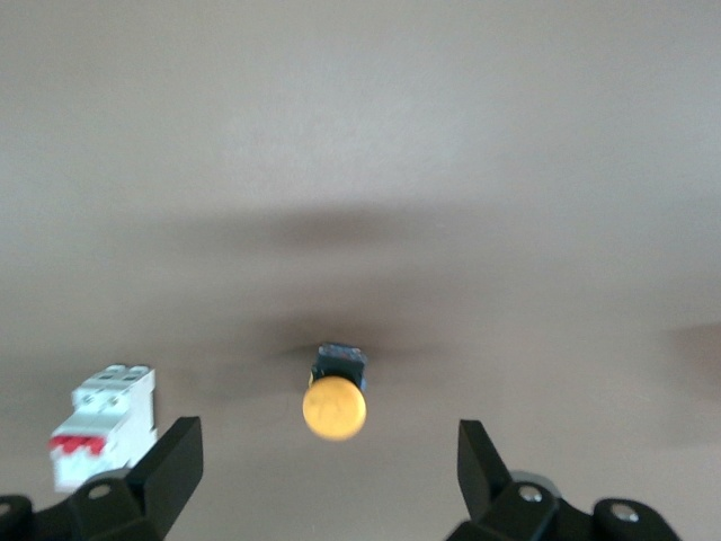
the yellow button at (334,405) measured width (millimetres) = 38
